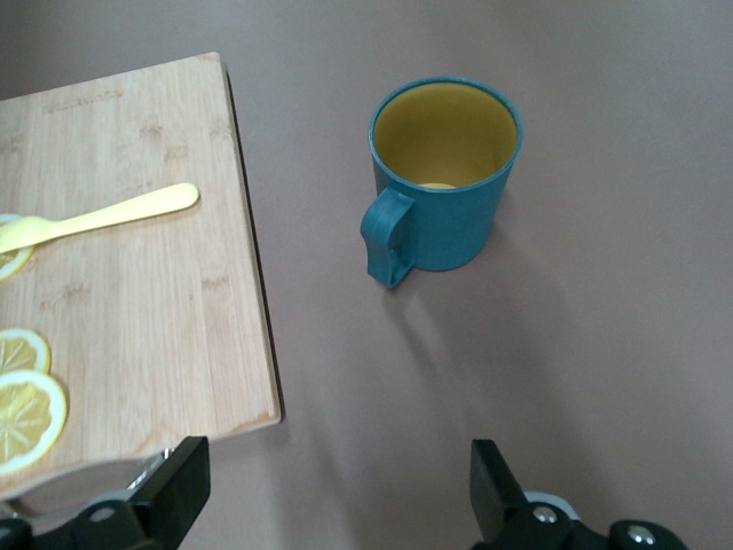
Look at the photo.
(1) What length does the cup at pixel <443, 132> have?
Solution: About 12.0 centimeters.
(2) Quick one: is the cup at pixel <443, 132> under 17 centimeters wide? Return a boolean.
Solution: True
